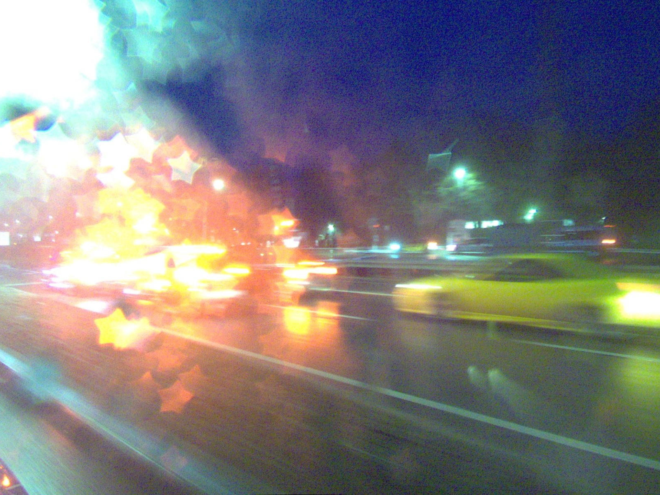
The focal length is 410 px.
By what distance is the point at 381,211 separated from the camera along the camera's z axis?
52.5 metres

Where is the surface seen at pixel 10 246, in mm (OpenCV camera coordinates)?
(-49193, -188, 60639)

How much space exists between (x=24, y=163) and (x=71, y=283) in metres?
11.1

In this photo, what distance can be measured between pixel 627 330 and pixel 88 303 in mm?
11697

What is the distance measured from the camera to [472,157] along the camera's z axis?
178 feet

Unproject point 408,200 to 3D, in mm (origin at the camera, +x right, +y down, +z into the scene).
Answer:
(10659, -6269, 56777)

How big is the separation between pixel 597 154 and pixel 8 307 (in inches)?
1025

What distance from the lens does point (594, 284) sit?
6.45m

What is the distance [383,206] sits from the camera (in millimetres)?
52086

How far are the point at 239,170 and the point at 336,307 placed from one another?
6891cm

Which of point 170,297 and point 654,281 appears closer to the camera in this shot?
point 654,281

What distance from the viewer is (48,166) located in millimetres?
20067

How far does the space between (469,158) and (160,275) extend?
51098mm

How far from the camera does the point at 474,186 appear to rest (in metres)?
49.8

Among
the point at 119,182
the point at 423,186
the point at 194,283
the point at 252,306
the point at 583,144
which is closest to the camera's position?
the point at 194,283

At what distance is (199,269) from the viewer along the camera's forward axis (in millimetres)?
8835

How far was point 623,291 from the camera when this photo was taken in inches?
245

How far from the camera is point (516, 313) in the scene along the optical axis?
7.11m

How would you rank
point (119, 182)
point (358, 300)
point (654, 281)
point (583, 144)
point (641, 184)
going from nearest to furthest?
point (654, 281) < point (358, 300) < point (641, 184) < point (119, 182) < point (583, 144)

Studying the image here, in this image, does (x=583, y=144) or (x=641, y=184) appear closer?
(x=641, y=184)

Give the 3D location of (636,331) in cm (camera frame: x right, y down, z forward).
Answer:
(435, 116, 612)

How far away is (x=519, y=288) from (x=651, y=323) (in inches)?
68.2

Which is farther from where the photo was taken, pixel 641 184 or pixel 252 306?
pixel 641 184
